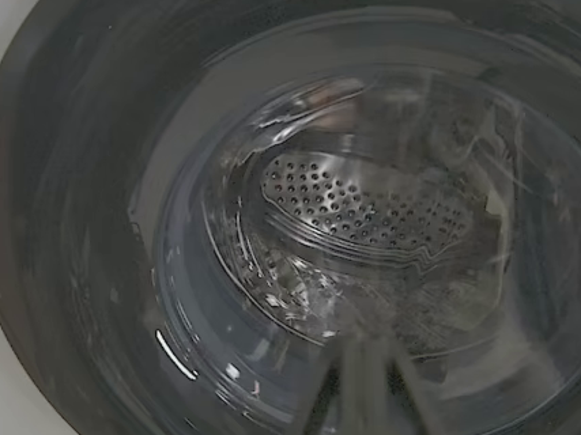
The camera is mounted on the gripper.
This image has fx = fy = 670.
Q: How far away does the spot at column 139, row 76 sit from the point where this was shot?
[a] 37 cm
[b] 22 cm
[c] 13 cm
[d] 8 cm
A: a
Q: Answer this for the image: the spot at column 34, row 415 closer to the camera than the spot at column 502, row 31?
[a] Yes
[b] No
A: b
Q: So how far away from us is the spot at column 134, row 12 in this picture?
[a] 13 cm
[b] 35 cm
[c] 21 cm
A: b
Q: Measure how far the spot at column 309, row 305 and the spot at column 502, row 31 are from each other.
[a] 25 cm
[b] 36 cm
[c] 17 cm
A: a
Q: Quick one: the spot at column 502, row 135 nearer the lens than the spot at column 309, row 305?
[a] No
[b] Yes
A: b
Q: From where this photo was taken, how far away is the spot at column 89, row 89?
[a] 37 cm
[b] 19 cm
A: a
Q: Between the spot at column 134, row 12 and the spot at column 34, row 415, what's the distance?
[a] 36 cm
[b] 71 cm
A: a
